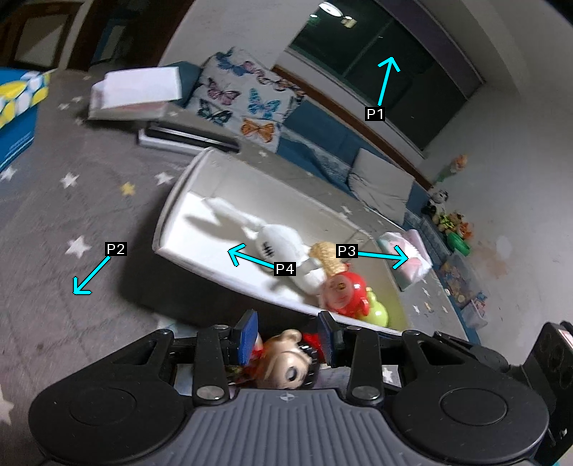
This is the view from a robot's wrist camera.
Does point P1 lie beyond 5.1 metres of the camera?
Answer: no
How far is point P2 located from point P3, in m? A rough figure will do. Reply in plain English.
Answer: 0.53 metres or so.
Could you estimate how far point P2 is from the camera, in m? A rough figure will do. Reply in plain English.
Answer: Depth: 0.16 metres.
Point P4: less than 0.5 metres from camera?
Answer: yes
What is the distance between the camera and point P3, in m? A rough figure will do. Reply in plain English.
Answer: Somewhere near 0.51 metres.
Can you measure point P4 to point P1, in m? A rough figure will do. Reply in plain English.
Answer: They're about 2.94 metres apart.
